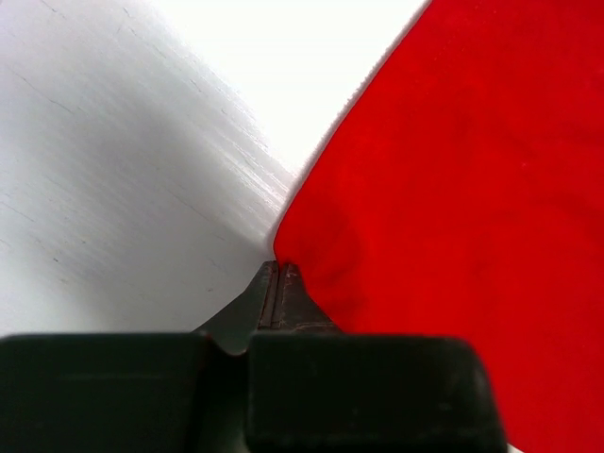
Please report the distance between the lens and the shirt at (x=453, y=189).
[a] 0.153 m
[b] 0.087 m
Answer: a
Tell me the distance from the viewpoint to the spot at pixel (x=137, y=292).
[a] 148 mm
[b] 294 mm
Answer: a
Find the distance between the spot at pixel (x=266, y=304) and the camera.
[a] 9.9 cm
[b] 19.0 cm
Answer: a
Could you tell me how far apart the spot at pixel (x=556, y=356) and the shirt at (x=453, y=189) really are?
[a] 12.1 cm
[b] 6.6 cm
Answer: a
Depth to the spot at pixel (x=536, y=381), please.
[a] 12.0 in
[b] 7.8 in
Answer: b
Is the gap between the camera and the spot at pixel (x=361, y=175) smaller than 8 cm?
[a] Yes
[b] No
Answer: b
